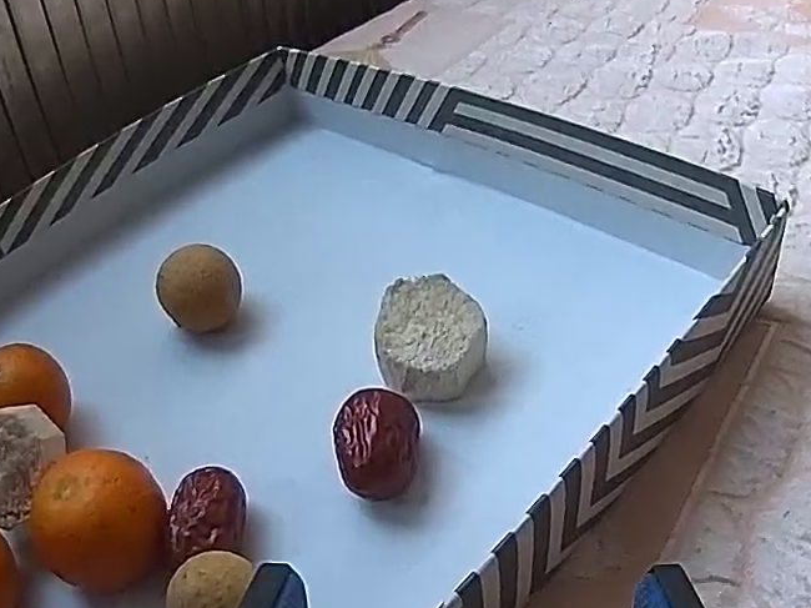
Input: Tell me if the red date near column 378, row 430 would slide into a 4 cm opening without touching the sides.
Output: Yes.
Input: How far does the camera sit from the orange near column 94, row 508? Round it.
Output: Approx. 16 cm.
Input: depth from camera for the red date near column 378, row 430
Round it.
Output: Approx. 18 cm.
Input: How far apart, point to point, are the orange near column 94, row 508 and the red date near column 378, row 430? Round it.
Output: Approx. 7 cm.
